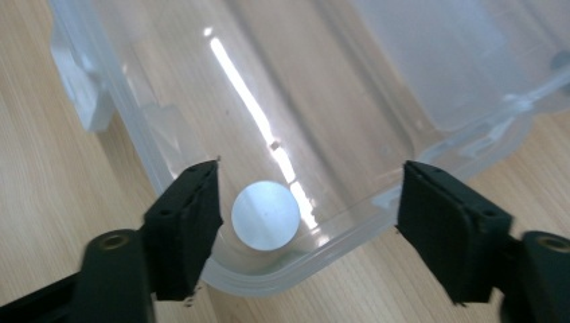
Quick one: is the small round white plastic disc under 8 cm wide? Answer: yes
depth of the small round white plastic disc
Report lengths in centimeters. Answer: From where the picture was taken, the small round white plastic disc is about 22.3 cm away.
